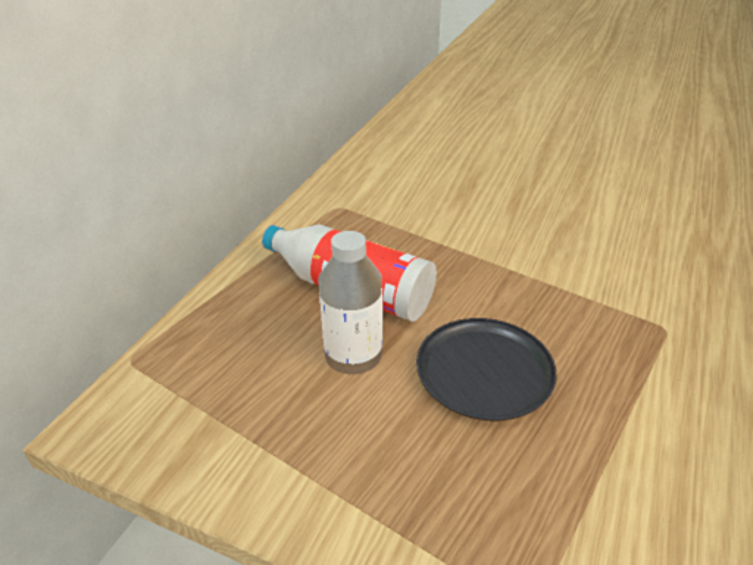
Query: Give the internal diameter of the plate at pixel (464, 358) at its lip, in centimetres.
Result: 13
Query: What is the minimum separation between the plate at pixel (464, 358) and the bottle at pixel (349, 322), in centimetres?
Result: 4
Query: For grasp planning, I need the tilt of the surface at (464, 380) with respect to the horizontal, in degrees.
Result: 0
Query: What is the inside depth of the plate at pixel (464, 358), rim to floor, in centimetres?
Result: 1
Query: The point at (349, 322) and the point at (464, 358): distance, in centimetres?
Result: 13
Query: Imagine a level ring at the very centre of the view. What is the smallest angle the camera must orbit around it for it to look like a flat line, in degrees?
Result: 39
